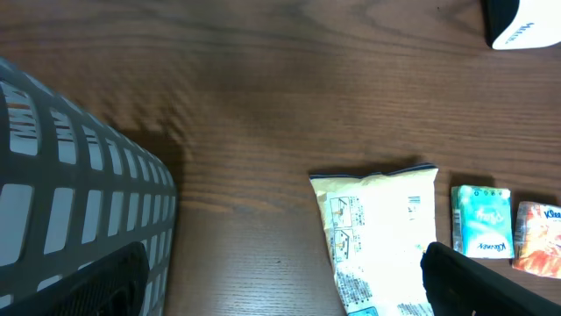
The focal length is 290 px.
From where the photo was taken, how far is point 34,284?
0.112 m

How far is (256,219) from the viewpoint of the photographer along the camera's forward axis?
0.321m

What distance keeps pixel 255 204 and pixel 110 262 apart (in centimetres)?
24.5

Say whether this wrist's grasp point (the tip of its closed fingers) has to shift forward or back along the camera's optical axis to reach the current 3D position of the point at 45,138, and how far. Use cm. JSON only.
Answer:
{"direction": "forward", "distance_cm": 2.4}

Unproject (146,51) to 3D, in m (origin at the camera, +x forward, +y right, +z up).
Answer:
(0.350, -0.168, 0.133)

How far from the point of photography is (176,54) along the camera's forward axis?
34.9 centimetres

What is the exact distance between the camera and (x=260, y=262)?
31.5 centimetres

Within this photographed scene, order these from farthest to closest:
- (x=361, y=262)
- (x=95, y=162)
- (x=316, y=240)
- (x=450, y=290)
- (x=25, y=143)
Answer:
(x=316, y=240) → (x=361, y=262) → (x=95, y=162) → (x=25, y=143) → (x=450, y=290)

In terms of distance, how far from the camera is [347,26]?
0.355 meters

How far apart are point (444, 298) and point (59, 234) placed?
0.151 meters

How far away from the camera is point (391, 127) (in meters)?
0.338

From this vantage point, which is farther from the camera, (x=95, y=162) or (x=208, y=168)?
(x=208, y=168)

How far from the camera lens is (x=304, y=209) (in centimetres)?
32.3

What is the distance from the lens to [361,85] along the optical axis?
1.130ft

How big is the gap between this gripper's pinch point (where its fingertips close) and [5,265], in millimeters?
97

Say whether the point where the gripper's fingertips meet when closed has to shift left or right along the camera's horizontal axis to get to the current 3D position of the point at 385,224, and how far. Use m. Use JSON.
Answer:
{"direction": "right", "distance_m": 0.103}

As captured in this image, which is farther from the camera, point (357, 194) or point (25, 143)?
point (357, 194)

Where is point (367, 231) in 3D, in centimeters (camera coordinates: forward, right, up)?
(28.0, 8.4, -7.1)

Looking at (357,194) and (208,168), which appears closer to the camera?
(357,194)

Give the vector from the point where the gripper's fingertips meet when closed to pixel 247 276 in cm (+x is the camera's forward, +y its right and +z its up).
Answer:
(21.7, -3.8, -9.6)

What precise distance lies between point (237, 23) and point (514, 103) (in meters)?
0.354

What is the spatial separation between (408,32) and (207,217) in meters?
0.332

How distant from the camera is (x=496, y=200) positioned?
11.63 inches

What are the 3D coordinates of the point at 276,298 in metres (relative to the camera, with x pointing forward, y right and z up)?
(0.309, -0.007, -0.153)

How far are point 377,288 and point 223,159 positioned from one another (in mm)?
213

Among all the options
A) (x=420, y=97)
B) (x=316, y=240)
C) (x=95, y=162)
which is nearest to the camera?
(x=95, y=162)

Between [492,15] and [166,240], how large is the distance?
460mm
